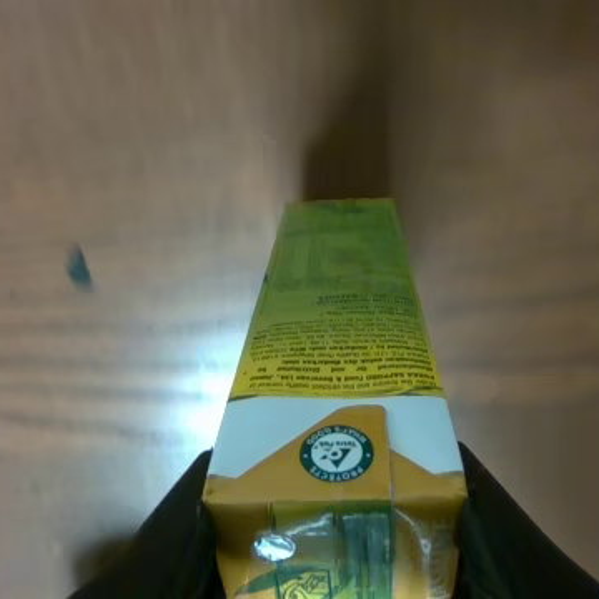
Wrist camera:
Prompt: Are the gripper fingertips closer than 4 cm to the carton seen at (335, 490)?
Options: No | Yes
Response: Yes

